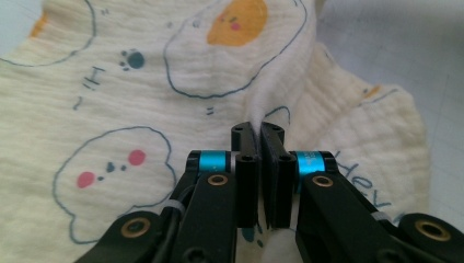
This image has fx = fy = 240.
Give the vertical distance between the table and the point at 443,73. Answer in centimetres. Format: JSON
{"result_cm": 0.0}
